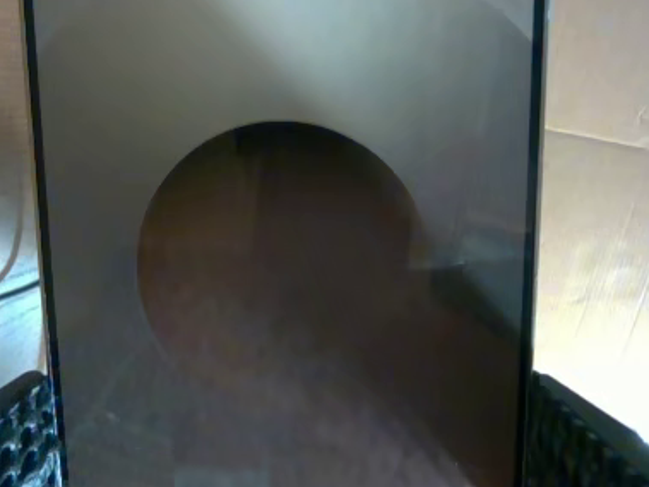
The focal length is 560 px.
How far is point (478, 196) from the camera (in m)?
0.086
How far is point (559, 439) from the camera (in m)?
0.082
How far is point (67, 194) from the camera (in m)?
0.088
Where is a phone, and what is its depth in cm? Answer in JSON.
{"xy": [286, 69], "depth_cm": 8.4}
